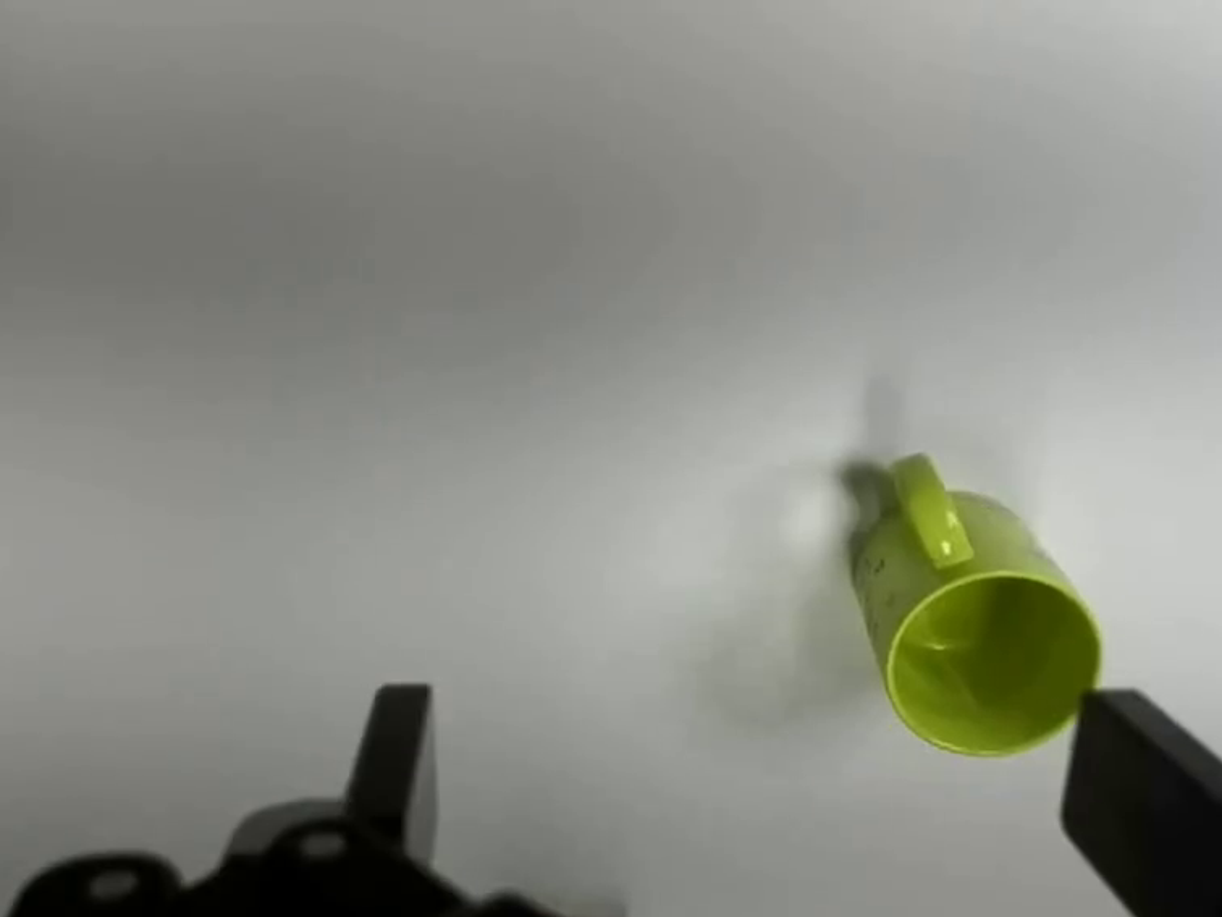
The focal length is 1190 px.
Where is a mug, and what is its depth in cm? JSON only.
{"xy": [978, 620], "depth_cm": 55.2}
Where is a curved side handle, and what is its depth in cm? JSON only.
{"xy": [922, 490], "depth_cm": 49.0}
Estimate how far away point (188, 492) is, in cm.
59.3
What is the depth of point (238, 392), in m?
0.57
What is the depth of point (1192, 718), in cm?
58.9
